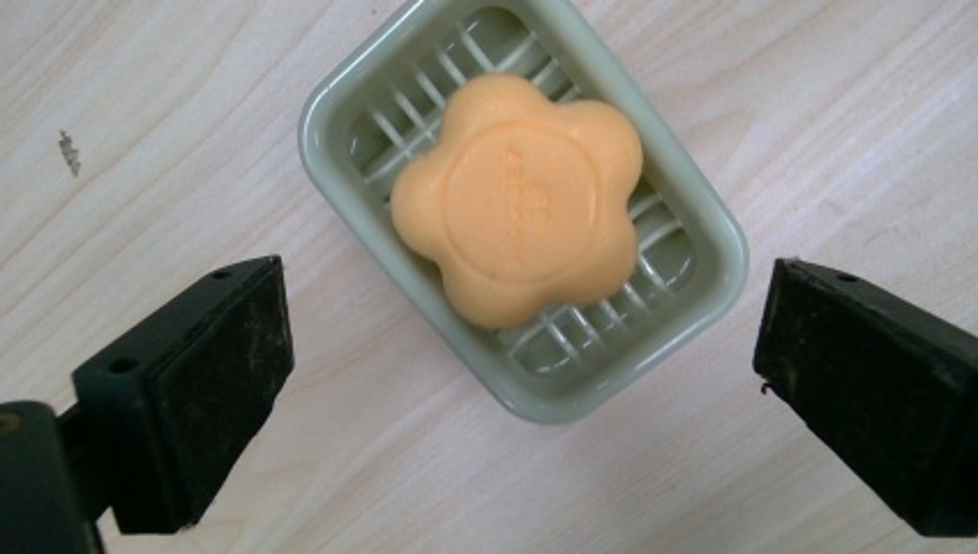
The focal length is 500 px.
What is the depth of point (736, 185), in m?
0.165
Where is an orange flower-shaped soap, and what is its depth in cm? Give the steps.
Location: (510, 199)
Endpoints: (507, 323), (524, 81)
Size in the image = sqrt((524 - 507)^2 + (323 - 81)^2) = 243 px
Real size: about 6.0 cm
Depth = focal length * real size / size in the image = 500 * 6.0 / 243 = 12.3 cm
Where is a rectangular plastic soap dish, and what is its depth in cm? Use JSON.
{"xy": [554, 363], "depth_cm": 15.9}
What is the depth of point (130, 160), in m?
0.178
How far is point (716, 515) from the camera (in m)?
0.185
